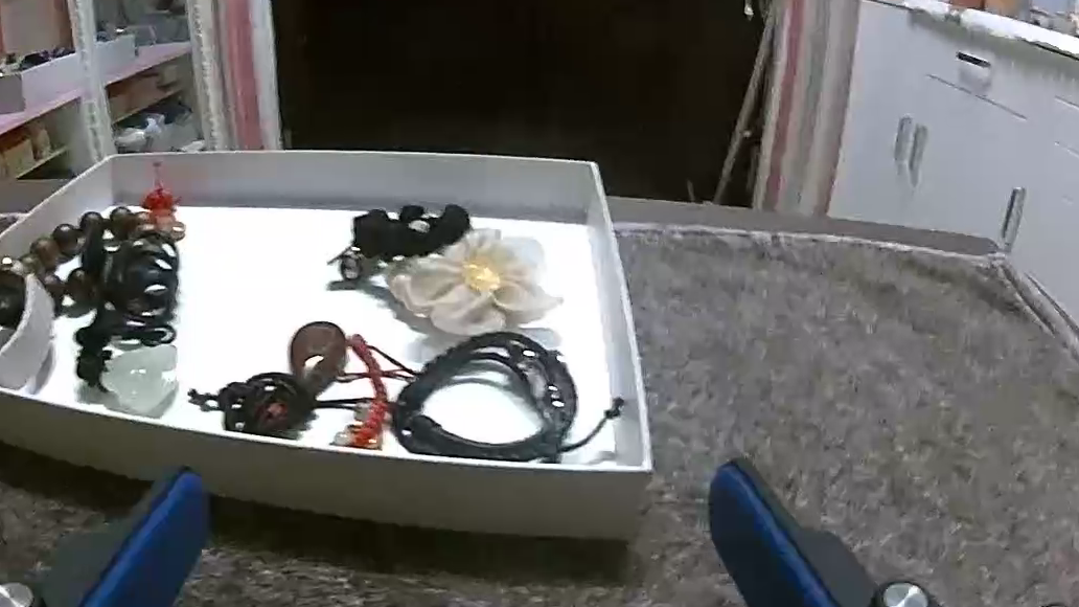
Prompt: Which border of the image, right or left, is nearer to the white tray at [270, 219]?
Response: left

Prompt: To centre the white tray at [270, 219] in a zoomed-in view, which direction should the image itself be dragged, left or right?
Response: right

